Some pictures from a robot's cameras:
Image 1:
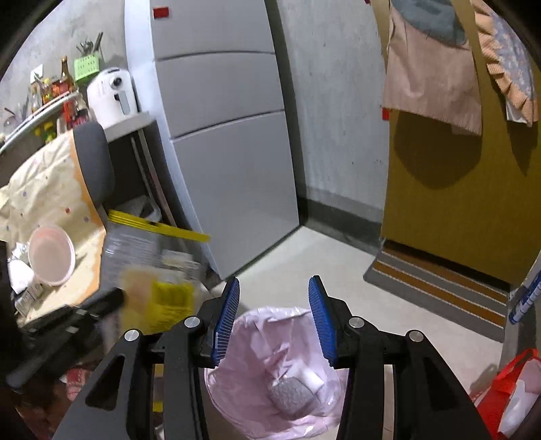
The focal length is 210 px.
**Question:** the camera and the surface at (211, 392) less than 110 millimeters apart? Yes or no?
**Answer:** no

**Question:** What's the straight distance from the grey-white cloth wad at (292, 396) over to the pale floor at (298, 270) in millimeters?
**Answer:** 527 millimeters

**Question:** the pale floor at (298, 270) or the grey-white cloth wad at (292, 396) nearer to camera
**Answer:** the grey-white cloth wad

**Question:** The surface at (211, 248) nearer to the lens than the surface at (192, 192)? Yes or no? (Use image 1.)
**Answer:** no

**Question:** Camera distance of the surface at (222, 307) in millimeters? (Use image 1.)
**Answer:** 88 millimeters

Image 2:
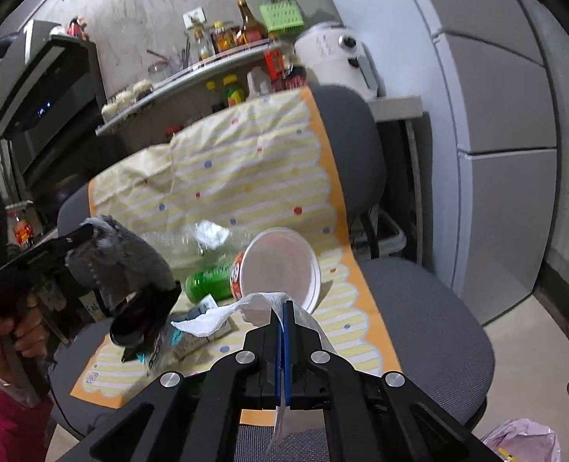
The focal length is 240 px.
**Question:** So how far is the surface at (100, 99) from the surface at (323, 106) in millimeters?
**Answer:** 1016 millimeters

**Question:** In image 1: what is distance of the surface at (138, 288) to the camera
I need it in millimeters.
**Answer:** 159 millimeters

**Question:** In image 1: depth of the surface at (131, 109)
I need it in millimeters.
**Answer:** 614 millimeters

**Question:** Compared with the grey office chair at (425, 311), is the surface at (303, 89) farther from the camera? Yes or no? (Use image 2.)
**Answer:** yes

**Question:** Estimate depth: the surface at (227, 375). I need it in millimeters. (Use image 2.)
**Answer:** 64 millimeters

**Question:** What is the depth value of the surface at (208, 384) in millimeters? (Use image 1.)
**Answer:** 277 millimeters

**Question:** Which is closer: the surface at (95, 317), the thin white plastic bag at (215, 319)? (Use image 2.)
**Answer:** the thin white plastic bag at (215, 319)

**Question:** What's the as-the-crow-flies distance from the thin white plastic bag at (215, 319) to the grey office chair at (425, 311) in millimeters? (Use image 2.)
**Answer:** 271 millimeters

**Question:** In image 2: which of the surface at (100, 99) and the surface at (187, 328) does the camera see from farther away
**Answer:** the surface at (100, 99)

